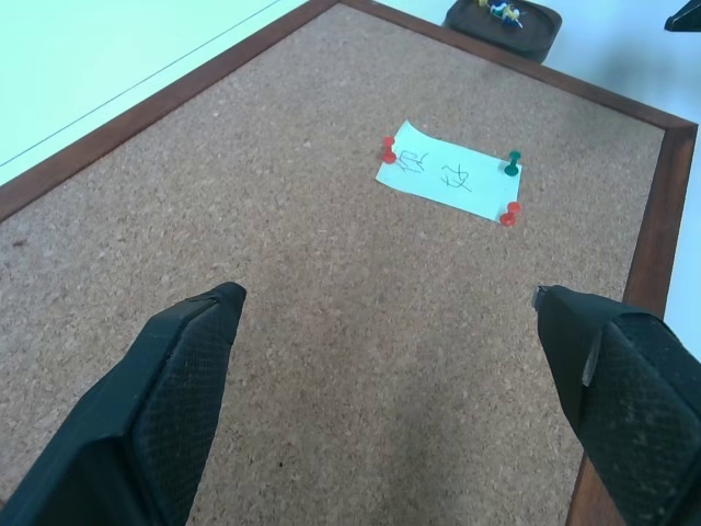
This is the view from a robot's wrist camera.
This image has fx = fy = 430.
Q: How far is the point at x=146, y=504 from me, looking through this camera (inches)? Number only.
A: 2.5
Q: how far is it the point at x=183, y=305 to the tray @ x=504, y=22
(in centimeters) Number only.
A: 38.1
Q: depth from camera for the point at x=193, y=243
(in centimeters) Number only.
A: 19.8
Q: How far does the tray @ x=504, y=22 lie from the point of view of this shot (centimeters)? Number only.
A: 35.6
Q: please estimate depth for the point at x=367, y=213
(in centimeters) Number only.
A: 22.0
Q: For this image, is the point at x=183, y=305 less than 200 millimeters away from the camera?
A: Yes
